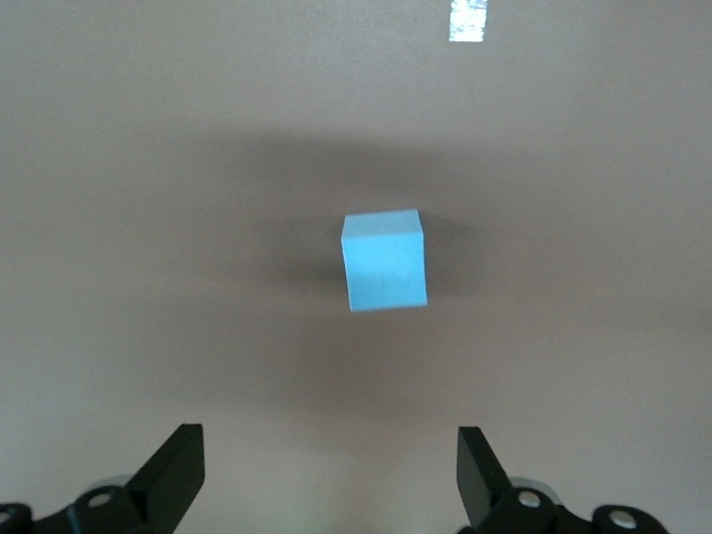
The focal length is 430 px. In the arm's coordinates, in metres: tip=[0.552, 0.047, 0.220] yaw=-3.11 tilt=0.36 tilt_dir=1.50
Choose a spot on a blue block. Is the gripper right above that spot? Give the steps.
Blue block: at (382, 244)
Where the gripper would land: (353, 256)
Error right in the image ≈ 0.021 m
Error up in the image ≈ 0.008 m
Image right, in the arm's axes = (cos(yaw), sin(yaw)) = (cos(-3.11), sin(-3.11)) = (-1.000, -0.032)
Image up, in the arm's axes = (-sin(yaw), cos(yaw)) = (0.032, -1.000)
Move = error right × image right + error up × image up = 0.021 × (-1.000, -0.032) + 0.008 × (0.032, -1.000) = (-0.021, -0.009) m
Goal = tip + move = (0.552, 0.047) + (-0.021, -0.009) = (0.531, 0.038) m
Distance to move = √((-0.021)² + (-0.009)²) = 0.023 m
Lined up (within 0.02 m)? 0.023 ≥ 0.02, so no
